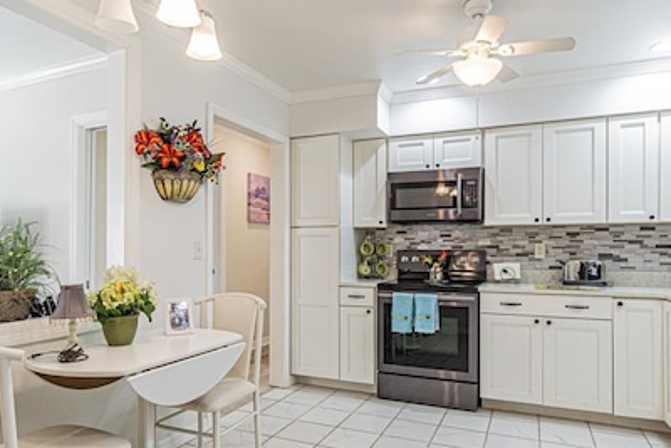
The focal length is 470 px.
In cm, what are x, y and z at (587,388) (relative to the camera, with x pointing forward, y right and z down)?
(309, 172, 113)

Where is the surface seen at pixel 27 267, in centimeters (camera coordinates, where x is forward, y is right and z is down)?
(216, -144, 21)

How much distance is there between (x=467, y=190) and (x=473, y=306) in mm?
940

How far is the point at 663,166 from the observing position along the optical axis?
3321 millimetres

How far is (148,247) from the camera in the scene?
2497 mm

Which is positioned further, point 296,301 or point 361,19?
point 296,301

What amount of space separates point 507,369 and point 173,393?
2.45m

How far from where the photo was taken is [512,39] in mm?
3055

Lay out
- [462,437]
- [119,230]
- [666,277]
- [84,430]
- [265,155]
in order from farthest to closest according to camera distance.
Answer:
[265,155]
[666,277]
[462,437]
[119,230]
[84,430]

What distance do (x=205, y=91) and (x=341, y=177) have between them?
1.35 m

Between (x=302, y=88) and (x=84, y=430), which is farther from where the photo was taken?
(x=302, y=88)

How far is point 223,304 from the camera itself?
9.15 ft

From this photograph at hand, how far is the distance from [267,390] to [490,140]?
2.77 metres

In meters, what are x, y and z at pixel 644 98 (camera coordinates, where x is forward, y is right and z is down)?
(3.36, 2.18, -0.87)

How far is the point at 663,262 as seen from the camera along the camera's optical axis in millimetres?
3488

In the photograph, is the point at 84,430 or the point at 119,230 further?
the point at 119,230

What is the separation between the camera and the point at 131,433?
2.45 metres

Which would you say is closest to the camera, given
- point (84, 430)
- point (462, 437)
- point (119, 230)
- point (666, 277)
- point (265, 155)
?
point (84, 430)

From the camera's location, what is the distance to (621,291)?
3118 millimetres

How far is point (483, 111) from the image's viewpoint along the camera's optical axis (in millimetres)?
3763

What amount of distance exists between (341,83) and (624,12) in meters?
1.93

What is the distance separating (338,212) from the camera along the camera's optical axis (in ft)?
12.9

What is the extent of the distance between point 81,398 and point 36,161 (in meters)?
2.24
